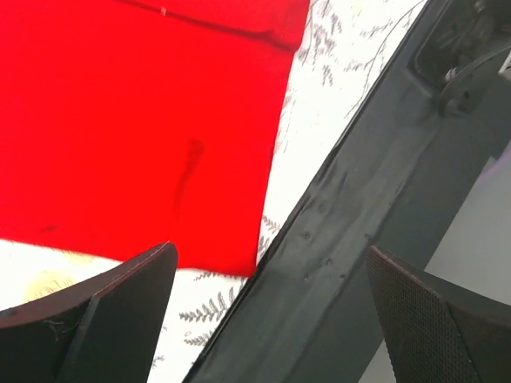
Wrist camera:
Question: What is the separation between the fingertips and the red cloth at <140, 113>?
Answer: approx. 157 millimetres

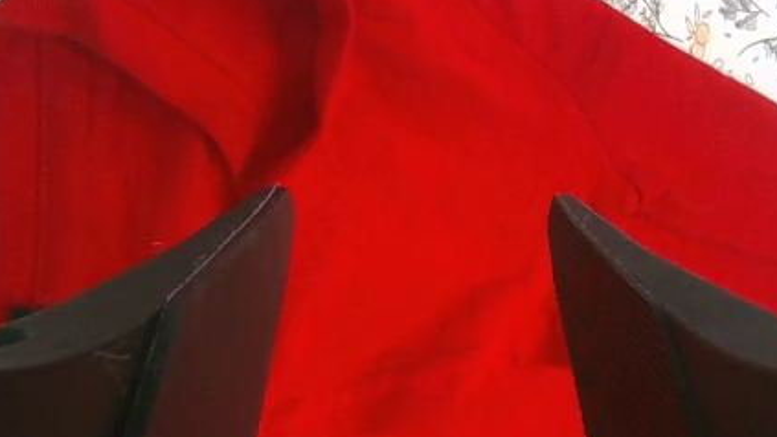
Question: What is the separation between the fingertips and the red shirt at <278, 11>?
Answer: approx. 83 millimetres

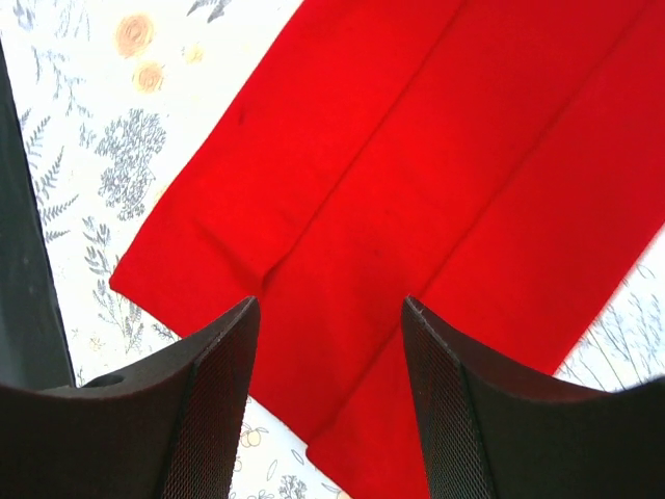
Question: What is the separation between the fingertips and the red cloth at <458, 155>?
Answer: approx. 148 millimetres

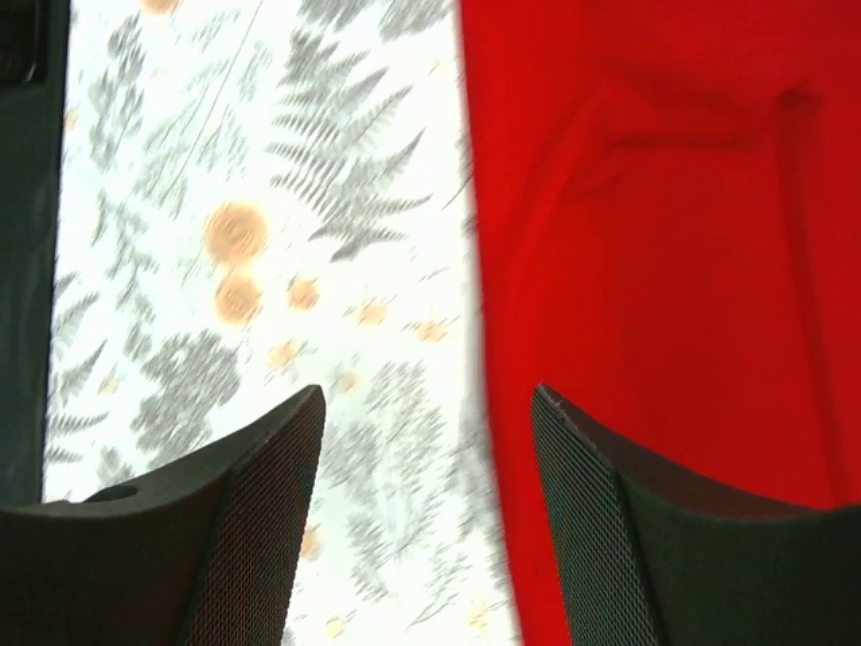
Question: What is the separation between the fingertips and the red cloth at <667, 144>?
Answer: approx. 244 millimetres

